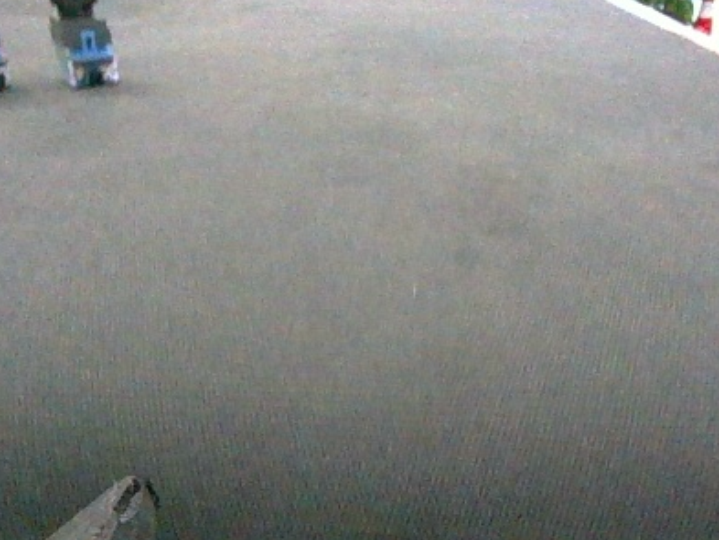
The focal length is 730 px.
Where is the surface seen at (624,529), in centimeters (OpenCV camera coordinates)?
(6.5, 6.3, 17.2)

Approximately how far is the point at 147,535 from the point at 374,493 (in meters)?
0.089

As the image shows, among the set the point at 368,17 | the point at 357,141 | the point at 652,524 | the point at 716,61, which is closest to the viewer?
the point at 652,524

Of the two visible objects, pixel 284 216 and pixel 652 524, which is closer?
pixel 652 524

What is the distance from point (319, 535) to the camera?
0.176 meters

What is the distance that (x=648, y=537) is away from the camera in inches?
6.76

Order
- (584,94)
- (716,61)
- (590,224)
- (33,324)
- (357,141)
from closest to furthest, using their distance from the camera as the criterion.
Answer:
1. (33,324)
2. (590,224)
3. (357,141)
4. (584,94)
5. (716,61)

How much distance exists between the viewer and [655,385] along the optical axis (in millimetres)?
194

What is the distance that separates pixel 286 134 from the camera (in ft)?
1.283

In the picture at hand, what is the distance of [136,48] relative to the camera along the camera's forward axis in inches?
24.44

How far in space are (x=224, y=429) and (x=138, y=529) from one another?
0.094 m

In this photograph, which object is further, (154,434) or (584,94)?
(584,94)

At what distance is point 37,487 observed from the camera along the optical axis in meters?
0.179

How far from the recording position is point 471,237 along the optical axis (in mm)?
271

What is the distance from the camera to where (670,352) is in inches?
8.05

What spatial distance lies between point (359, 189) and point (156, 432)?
160 millimetres

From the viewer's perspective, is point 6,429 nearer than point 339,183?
Yes

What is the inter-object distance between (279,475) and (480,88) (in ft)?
1.211

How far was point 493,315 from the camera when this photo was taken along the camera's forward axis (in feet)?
0.726

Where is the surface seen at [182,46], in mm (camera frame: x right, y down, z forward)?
(-144, -181, 625)

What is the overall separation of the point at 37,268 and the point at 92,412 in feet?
0.271

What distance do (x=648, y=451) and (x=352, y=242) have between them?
0.129 m

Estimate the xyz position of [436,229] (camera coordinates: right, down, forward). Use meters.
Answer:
(0.029, -0.015, 0.279)
